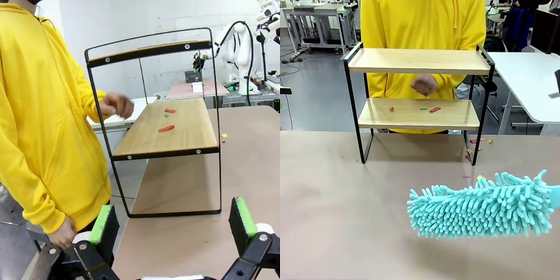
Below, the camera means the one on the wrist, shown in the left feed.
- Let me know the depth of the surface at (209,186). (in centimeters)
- About 49.8 cm.
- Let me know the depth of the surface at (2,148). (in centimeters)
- About 37.5 cm.
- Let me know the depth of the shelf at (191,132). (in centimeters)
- About 42.9 cm.
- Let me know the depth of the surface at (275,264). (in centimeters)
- About 7.9 cm.
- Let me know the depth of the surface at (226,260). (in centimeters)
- About 29.6 cm.
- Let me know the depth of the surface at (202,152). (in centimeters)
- About 36.2 cm.
